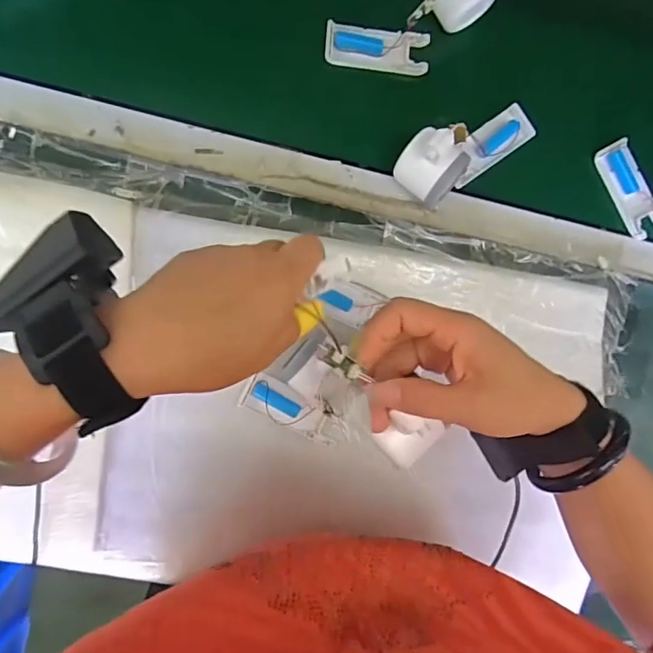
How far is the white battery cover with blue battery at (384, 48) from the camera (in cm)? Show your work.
Endpoints: (324, 50), (428, 64)
True size: about 10.7 cm
Apparent size = sqrt((428 - 324)^2 + (64 - 50)^2) = 105 px
Focal length: about 480 px
Depth = focal length * true size / apparent size = 480 * 10.7 / 105 = 48.9 cm
